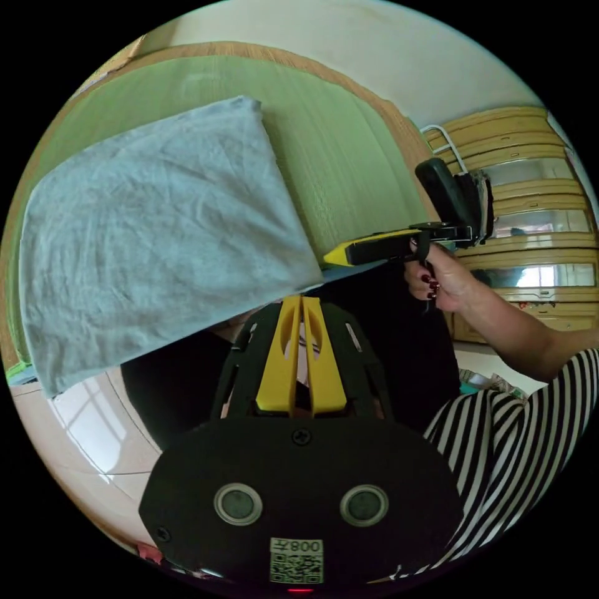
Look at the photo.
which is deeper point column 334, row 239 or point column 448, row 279 Point column 334, row 239.
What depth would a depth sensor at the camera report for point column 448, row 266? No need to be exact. 0.15 metres.
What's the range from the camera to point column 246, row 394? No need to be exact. 0.06 metres.
